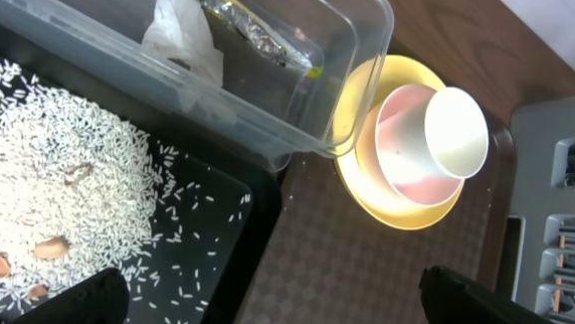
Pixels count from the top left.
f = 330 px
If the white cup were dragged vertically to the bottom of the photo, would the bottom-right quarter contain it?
yes
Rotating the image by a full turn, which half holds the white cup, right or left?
right
